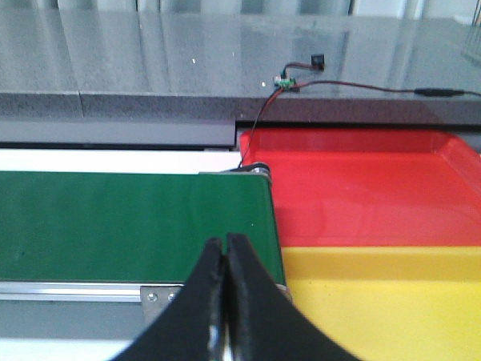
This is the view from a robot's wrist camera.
wrist image vertical delta from the tool axis to the yellow tray at (x=393, y=302) ... down by 7 in
the yellow tray at (x=393, y=302) side relative to gripper (left/right) ... right
lateral correction for the red tray at (x=351, y=188) ... right
the yellow tray at (x=393, y=302) ahead of fingertips along the tool axis ... 8 in
